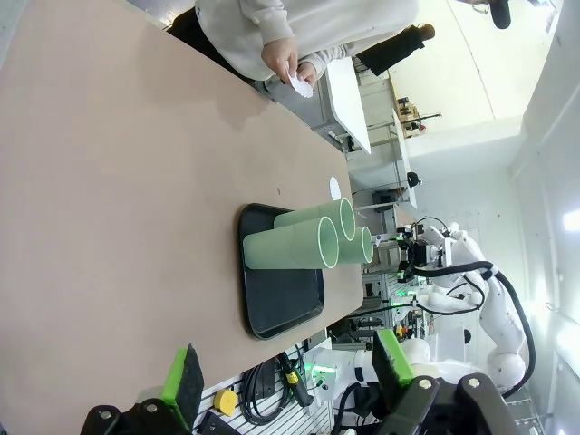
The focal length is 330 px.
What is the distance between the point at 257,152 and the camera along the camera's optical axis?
0.68m

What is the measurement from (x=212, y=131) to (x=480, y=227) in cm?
528.6

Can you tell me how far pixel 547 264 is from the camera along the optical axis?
3227 mm

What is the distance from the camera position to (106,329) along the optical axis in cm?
33.3

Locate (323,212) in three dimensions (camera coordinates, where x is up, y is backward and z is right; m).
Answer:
(0.018, -0.635, 0.063)

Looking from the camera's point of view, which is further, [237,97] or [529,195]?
[529,195]

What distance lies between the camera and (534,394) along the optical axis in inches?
144.43

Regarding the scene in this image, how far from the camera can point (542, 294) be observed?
3514 millimetres

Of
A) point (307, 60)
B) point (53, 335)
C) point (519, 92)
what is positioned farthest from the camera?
point (519, 92)

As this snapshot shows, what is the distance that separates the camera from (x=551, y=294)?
3144mm

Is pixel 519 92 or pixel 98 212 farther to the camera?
pixel 519 92

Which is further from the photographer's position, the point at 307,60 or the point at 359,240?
the point at 307,60

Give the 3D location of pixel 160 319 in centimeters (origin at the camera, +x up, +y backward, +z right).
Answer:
(-13.3, -41.0, -17.7)

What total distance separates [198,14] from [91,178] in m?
0.59

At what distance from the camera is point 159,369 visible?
0.39 m

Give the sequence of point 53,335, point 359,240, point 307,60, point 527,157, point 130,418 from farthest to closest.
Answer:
1. point 527,157
2. point 307,60
3. point 359,240
4. point 53,335
5. point 130,418

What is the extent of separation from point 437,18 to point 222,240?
6103 millimetres

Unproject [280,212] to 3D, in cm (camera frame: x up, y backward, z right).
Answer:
(2.0, -72.5, -2.3)

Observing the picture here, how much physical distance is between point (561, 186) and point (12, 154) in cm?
373.3

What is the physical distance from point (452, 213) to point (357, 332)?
2963mm

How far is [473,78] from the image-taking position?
4260mm

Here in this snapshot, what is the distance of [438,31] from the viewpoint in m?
4.62

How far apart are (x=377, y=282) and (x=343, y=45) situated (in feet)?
7.12
